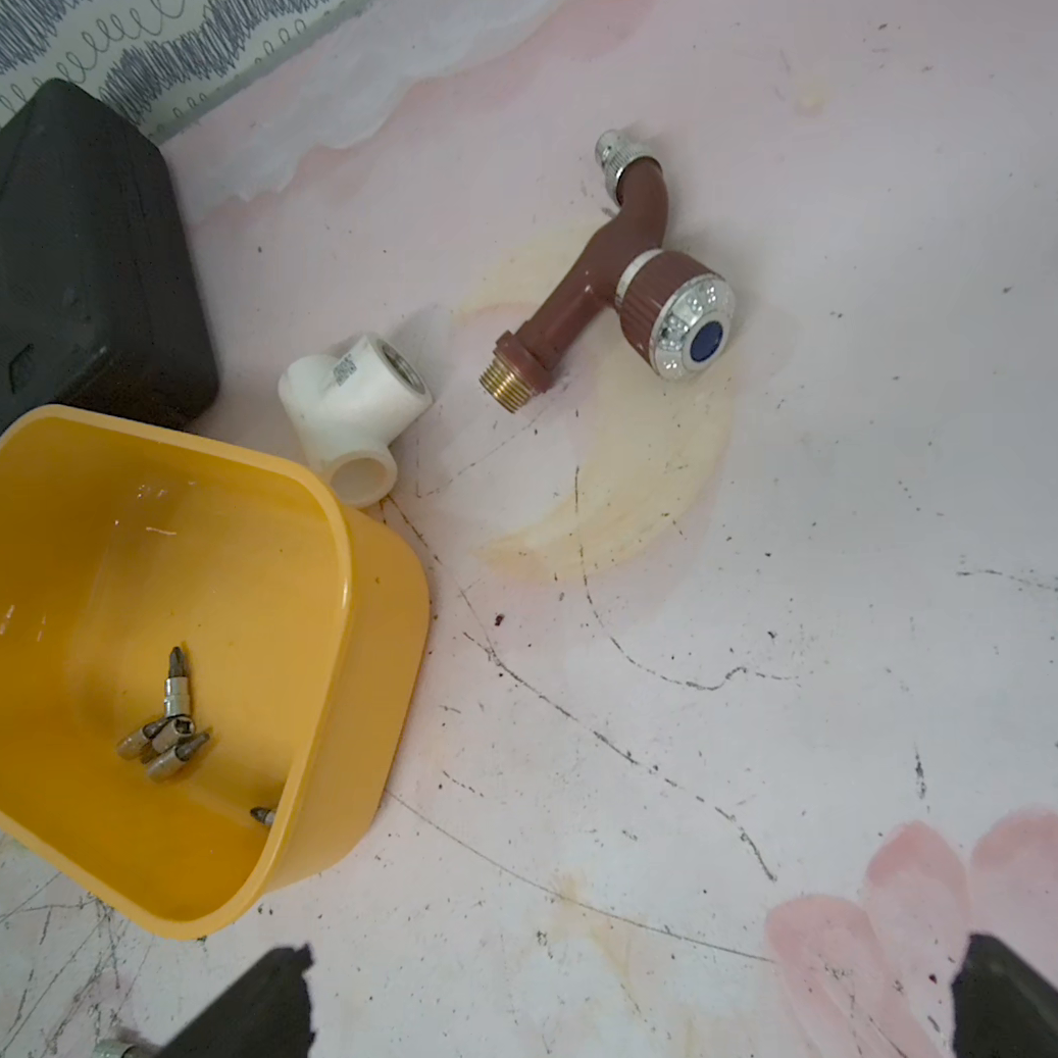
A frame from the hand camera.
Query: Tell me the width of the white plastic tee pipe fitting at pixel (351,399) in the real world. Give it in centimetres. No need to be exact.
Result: I'd put it at 6 cm.
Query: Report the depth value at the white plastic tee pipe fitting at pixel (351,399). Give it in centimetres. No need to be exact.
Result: Approximately 29 cm.
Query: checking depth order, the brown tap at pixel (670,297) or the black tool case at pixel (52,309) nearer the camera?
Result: The brown tap is nearer.
